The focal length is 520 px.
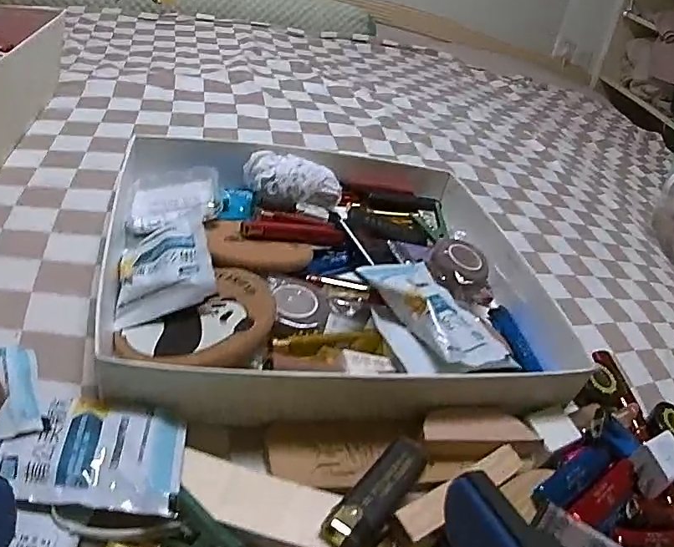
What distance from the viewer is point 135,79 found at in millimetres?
624

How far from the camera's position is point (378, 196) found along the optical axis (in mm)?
485

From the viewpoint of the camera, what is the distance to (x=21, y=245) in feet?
1.073

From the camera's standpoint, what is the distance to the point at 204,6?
40.16 inches

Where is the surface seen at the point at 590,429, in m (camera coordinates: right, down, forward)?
(0.177, 0.097, 0.308)

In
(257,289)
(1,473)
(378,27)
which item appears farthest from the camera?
(378,27)

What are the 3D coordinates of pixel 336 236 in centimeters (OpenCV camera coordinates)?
(0.0, -2.8, 40.0)

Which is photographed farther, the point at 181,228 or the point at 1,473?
the point at 181,228

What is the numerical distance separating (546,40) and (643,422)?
1.483 meters

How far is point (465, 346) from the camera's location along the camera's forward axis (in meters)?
0.313

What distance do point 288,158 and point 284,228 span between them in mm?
96

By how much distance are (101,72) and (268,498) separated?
642 millimetres

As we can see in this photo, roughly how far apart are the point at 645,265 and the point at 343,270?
0.491 meters

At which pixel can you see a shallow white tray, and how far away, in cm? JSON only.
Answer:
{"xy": [340, 397], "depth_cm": 25.8}

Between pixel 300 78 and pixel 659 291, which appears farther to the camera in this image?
pixel 300 78

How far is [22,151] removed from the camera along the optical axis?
0.442 m

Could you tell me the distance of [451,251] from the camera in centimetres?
40.0

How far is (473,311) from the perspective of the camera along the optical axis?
40.7cm
